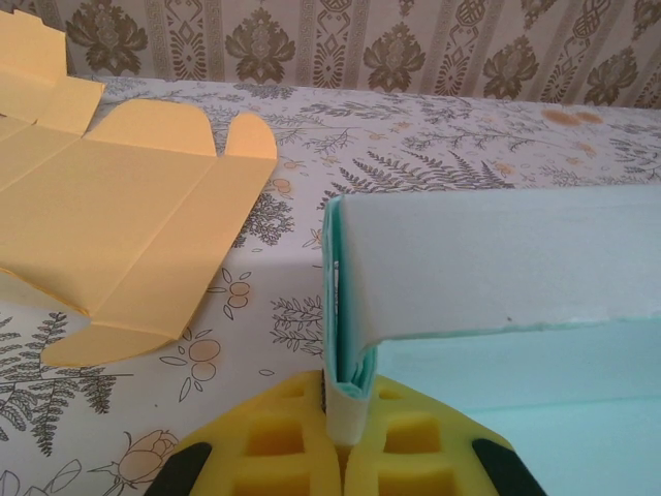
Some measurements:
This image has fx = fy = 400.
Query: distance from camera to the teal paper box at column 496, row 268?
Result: Approximately 6.3 cm.
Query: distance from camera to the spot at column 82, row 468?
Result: Approximately 13.2 cm.
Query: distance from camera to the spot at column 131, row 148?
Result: Approximately 27.2 cm.
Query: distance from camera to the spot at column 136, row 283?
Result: Approximately 18.1 cm.
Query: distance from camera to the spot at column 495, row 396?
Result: Approximately 14.2 cm.
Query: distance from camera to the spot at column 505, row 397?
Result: Approximately 14.4 cm.
